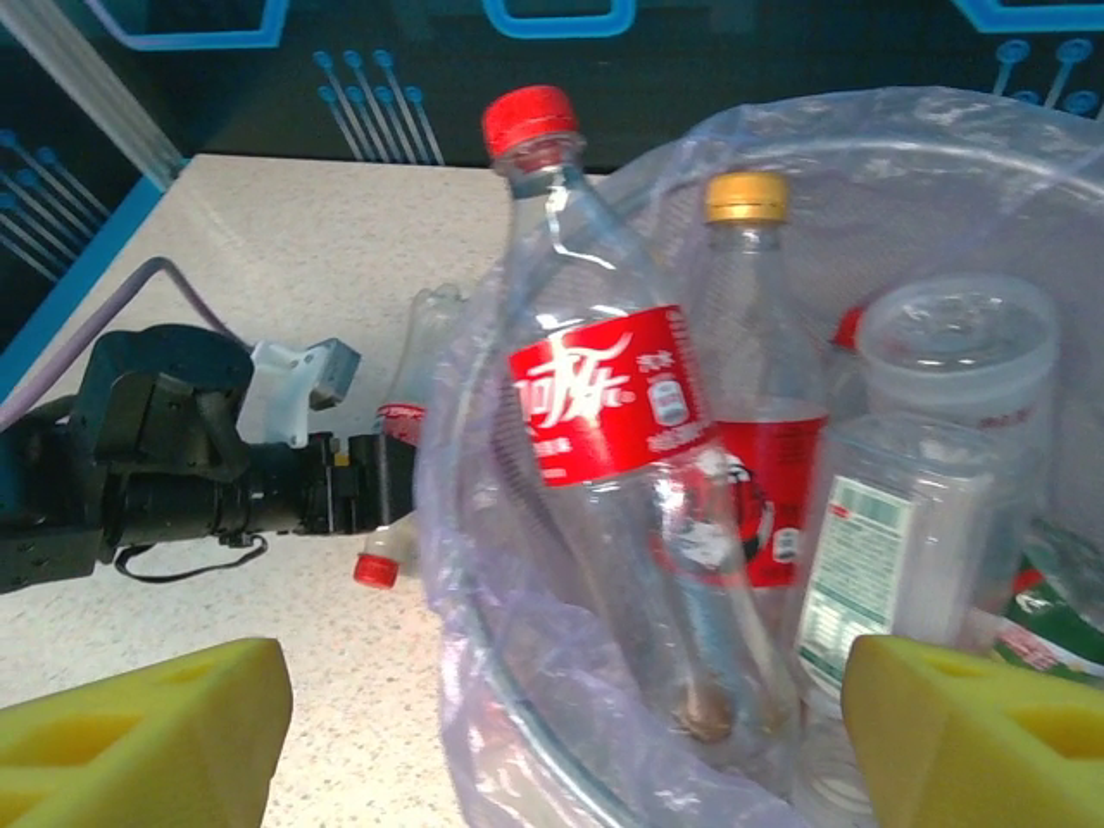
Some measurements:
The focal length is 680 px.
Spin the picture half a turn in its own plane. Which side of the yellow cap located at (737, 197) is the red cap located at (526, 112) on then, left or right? right
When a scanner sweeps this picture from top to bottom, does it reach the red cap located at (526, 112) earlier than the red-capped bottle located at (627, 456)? yes
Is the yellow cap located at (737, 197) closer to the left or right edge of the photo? right
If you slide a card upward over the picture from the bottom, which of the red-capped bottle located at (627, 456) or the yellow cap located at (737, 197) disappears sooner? the red-capped bottle
